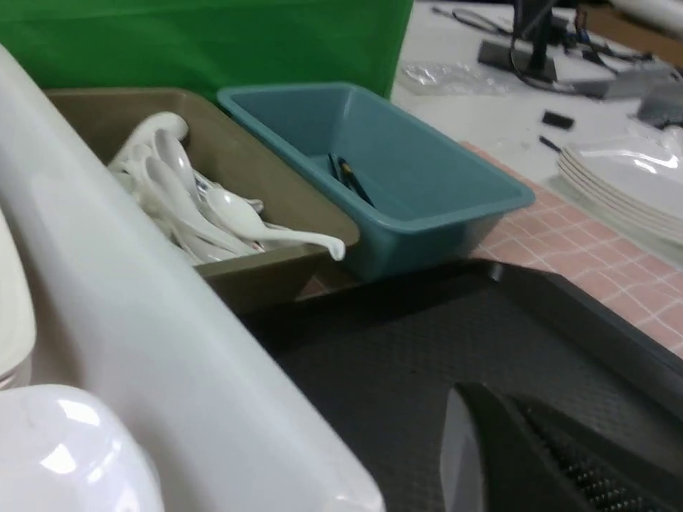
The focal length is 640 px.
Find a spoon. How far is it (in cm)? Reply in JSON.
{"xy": [175, 203], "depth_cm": 53.9}
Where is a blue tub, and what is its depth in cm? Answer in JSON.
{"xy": [440, 193], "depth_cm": 76.0}
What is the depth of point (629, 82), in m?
1.510
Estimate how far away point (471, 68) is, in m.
1.451
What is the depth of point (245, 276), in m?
0.469
